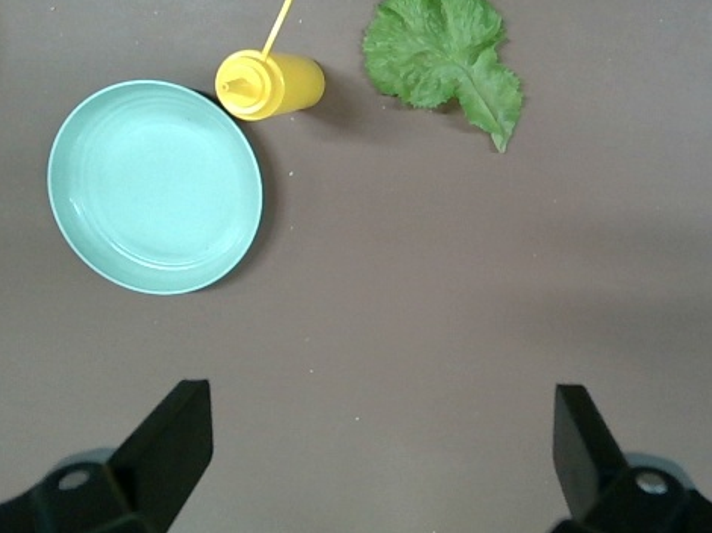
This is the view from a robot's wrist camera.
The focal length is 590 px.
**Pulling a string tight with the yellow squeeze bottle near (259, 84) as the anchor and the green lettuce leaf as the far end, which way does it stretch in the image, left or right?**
right

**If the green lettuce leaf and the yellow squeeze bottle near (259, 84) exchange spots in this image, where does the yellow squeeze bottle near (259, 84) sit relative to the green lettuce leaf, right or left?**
right

